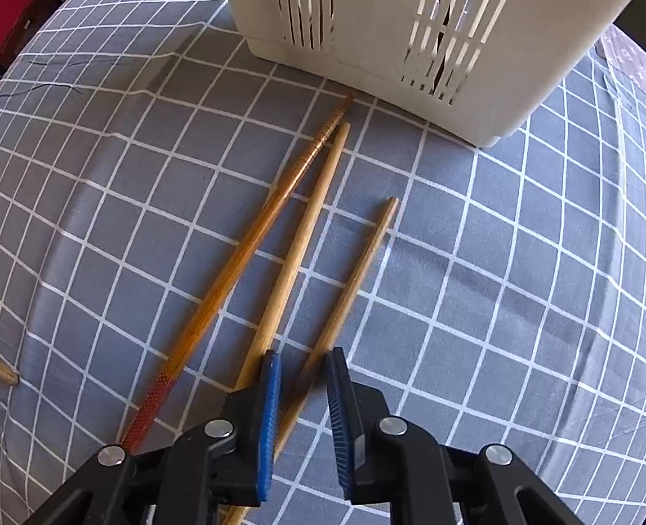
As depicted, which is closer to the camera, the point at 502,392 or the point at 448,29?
the point at 448,29

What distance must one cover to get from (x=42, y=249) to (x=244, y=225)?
0.112m

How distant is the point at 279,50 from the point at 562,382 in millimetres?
201

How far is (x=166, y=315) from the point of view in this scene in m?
0.130

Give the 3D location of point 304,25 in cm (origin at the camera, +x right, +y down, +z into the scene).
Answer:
(-0.6, -9.6, 11.6)

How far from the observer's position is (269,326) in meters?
0.128

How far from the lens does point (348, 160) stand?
0.467 feet

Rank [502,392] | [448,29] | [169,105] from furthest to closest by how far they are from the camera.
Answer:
[169,105]
[502,392]
[448,29]

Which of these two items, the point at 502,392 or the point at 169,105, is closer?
the point at 502,392

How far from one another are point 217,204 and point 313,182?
0.041 metres

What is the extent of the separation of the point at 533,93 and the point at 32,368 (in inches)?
9.81

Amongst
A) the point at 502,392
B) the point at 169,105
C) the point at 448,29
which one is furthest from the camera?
the point at 169,105

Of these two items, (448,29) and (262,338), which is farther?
(262,338)

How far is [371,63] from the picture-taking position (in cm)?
12.4

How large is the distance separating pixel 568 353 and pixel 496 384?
0.043 m

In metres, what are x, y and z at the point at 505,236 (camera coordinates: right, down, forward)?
(0.080, -0.012, 0.137)

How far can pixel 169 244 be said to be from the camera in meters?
0.136

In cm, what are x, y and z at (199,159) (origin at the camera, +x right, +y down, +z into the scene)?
(-5.4, -4.6, 14.3)

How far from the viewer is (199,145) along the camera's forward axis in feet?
0.472

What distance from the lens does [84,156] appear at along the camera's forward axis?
0.145 metres

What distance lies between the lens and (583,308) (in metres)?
0.131

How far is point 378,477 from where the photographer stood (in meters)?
0.067

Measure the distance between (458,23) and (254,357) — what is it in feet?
0.451
